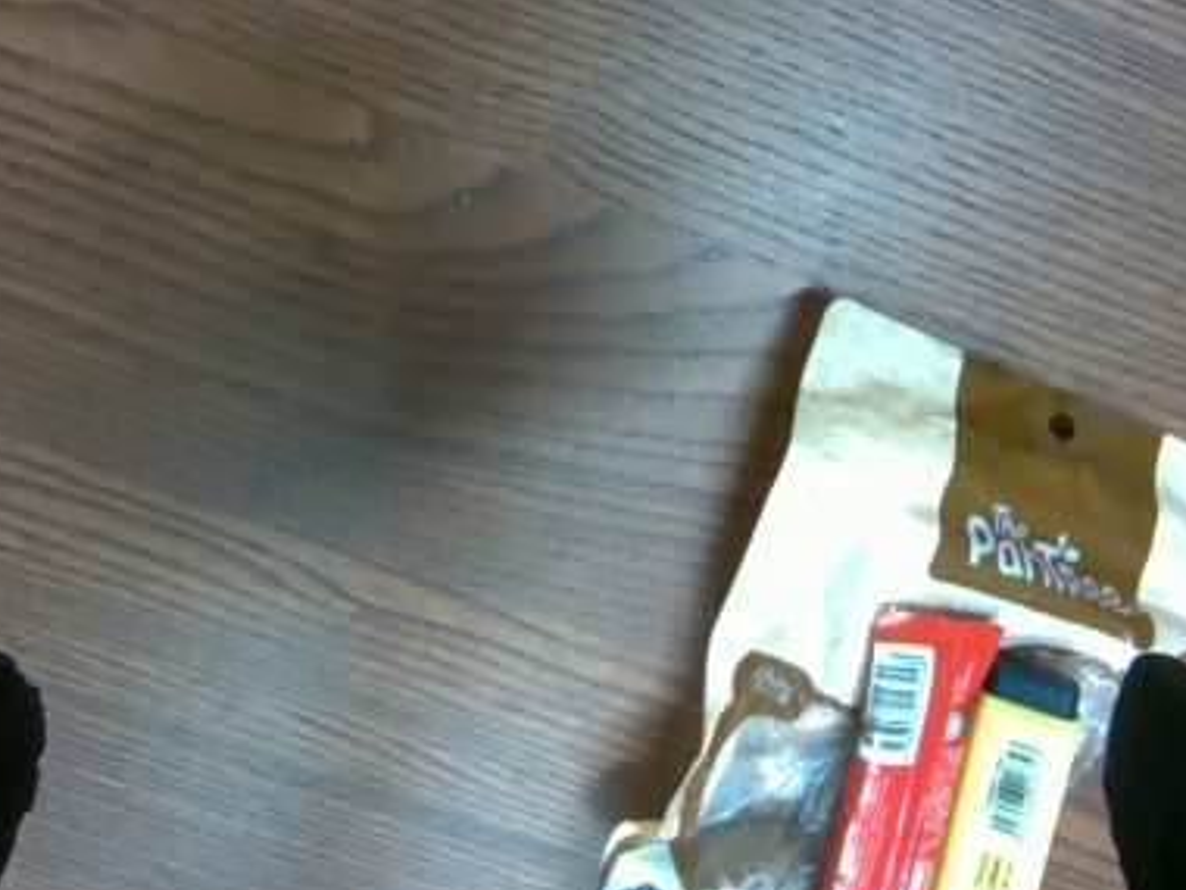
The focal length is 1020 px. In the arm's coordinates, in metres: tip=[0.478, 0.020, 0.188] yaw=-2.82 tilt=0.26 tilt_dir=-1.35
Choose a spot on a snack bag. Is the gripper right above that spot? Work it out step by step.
Snack bag: at (981, 501)
Spot straight below the gripper: (529, 340)
Error right in the picture ~ 0.117 m
Error up in the picture ~ -0.036 m
Picture right, in the arm's axes = (cos(yaw), sin(yaw)) = (cos(-2.82), sin(-2.82)) = (-0.949, -0.316)
Picture up, in the arm's axes = (-sin(yaw), cos(yaw)) = (0.316, -0.949)
Move = error right * picture right + error up * picture up = 0.117 * (-0.949, -0.316) + (-0.036) * (0.316, -0.949) = (-0.122, -0.003) m
New position = tip + move = (0.478, 0.020) + (-0.122, -0.003) = (0.356, 0.017) m
Distance to move = sqrt((-0.122)**2 + (-0.003)**2) = 0.122 m
Lined up (within 0.02 m)? 0.122 >= 0.02, so no
